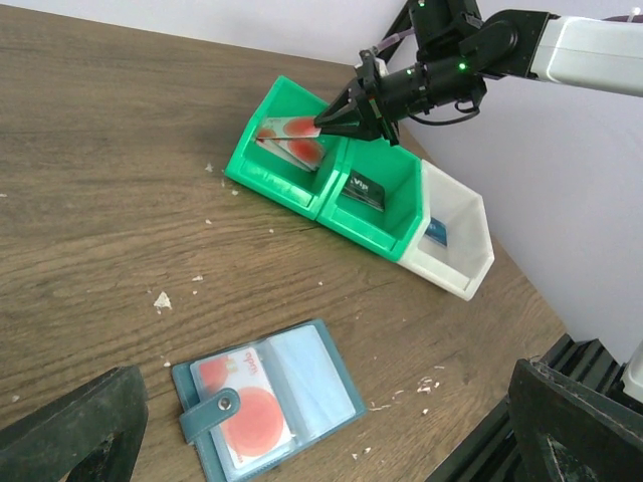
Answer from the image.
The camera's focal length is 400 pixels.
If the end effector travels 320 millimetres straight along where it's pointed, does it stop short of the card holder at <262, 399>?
No.

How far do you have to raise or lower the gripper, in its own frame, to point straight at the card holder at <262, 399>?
189 millimetres down.

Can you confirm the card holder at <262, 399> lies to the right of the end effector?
No.

